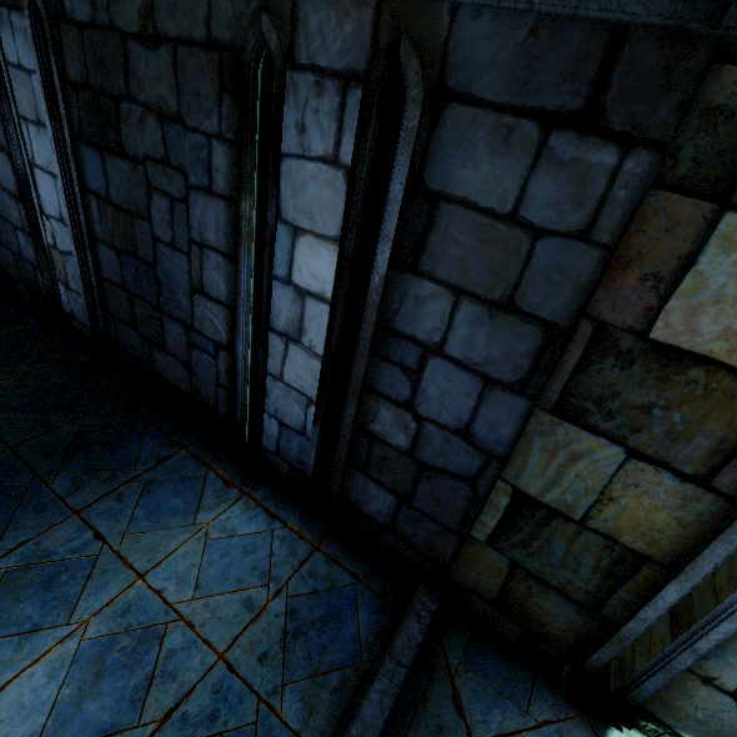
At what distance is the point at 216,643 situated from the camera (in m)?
2.93

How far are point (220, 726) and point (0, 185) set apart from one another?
250 inches

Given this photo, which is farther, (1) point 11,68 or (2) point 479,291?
(1) point 11,68

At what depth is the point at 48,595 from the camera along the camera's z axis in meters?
3.00

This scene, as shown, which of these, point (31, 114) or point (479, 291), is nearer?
point (479, 291)

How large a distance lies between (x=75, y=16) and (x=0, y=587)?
4.43 metres

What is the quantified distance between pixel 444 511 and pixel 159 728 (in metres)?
2.24

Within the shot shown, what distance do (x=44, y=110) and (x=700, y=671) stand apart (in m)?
7.00

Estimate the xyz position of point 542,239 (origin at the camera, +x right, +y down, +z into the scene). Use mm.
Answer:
(895, -664, 2015)

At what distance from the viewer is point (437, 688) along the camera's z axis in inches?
116

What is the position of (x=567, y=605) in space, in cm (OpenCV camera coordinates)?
(143, 169, 285)

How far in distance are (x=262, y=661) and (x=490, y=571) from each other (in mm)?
1785

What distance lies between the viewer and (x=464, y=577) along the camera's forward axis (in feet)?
10.9

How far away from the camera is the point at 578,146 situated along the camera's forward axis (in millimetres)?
1788

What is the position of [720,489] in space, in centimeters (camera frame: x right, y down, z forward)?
(183, 63, 203)

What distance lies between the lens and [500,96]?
188 centimetres

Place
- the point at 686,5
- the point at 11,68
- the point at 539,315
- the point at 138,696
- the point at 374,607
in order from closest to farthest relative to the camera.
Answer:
the point at 686,5 → the point at 539,315 → the point at 138,696 → the point at 374,607 → the point at 11,68

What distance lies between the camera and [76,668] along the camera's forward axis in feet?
8.81

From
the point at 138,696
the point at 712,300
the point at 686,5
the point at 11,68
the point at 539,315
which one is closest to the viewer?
the point at 686,5

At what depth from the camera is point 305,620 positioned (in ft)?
10.3

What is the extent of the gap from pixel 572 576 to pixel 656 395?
1.47 m

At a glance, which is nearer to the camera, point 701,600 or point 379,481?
point 701,600

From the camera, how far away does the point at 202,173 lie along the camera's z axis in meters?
3.13
